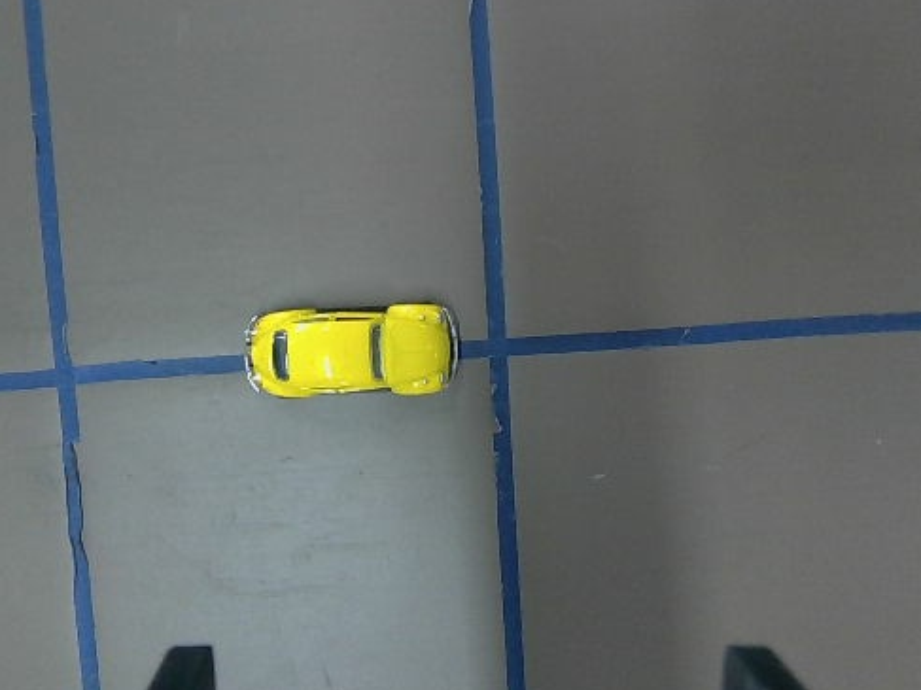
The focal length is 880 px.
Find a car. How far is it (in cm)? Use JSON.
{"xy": [396, 348], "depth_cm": 44.8}
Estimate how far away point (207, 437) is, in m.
0.488
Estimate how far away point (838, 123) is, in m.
0.461
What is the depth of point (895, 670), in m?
0.482
